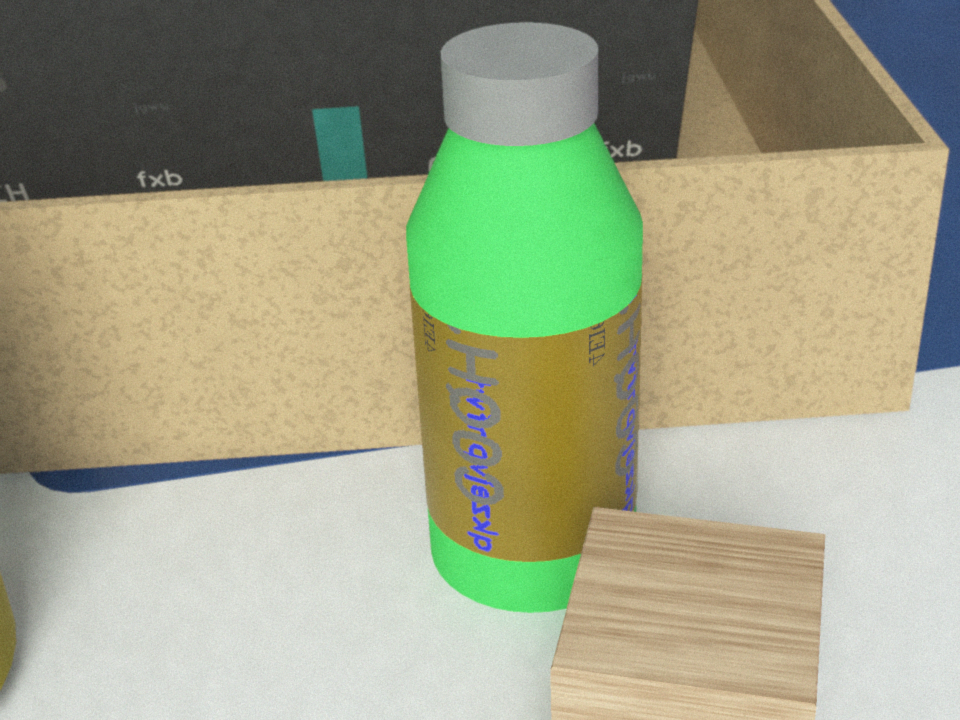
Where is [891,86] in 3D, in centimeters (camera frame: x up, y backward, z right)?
(7.0, -36.5, 10.6)

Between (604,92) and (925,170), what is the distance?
0.117m

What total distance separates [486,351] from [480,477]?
0.106ft

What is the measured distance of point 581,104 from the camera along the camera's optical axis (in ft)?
0.872

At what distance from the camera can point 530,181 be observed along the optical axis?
0.268 meters

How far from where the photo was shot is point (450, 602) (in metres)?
0.321

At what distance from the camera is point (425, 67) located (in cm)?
41.1

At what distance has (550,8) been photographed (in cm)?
39.7

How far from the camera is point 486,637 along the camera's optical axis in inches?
12.24

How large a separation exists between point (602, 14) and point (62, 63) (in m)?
0.153

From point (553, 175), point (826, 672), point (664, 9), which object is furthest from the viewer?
point (664, 9)

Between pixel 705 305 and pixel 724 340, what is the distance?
0.039 feet

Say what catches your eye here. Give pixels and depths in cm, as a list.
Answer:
- block [690, 622]: 24.9 cm

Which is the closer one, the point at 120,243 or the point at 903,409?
the point at 120,243

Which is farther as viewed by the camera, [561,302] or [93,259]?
[93,259]

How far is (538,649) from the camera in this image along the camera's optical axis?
0.307 metres

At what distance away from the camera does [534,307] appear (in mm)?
273

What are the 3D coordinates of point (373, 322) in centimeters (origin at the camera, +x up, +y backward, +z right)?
(0.9, -34.9, -2.6)
